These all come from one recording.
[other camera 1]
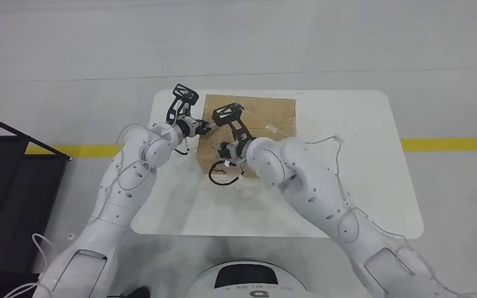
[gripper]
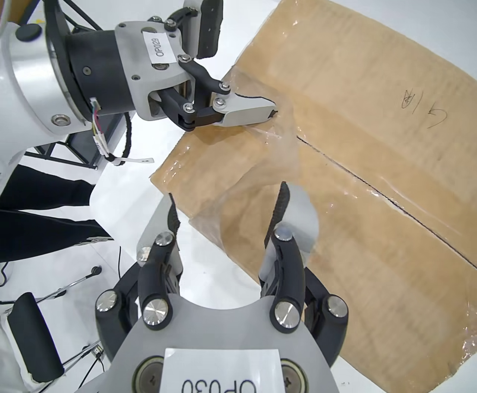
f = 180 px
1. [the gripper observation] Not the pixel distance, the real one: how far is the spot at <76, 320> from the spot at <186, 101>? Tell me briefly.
1.73 m
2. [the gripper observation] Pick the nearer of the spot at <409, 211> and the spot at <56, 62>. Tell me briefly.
Going with the spot at <56, 62>.
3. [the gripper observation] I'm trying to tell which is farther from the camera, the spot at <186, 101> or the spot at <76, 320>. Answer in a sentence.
The spot at <76, 320>, it's more distant.
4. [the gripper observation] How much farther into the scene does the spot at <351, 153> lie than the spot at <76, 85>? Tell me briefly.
Around 0.04 m deeper.
